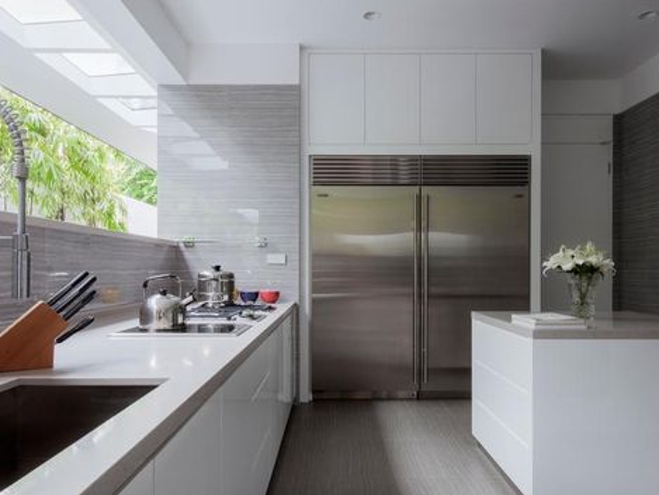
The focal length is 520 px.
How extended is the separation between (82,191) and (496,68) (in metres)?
6.61

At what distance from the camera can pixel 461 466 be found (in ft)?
9.22

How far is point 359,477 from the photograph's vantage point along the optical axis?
2.65 m

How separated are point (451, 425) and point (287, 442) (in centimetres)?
114

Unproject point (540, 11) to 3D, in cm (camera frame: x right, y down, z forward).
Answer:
(150, -168, 374)

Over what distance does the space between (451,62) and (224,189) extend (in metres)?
2.13

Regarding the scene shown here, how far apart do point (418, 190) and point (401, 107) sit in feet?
2.27

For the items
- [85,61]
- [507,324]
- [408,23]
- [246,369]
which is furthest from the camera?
[85,61]

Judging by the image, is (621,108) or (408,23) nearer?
(408,23)

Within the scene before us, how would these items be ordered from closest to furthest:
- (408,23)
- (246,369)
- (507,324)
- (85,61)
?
(246,369) < (507,324) < (408,23) < (85,61)

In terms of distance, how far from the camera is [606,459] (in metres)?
2.28

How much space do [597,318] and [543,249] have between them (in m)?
2.62

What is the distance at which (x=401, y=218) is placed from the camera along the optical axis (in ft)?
13.9

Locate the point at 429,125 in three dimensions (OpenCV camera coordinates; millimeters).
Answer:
(812, -994, 4279)

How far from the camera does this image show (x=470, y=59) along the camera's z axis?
4288mm

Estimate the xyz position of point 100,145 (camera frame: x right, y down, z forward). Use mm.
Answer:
(-3841, -1707, 8613)

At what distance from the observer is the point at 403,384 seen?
4.21 m

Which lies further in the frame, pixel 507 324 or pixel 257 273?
pixel 257 273

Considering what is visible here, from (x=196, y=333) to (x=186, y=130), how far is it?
2765 millimetres

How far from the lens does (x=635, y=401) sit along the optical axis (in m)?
2.26

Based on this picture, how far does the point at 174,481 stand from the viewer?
2.91ft

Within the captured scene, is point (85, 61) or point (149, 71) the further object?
point (85, 61)

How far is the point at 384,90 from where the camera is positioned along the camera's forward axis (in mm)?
4266
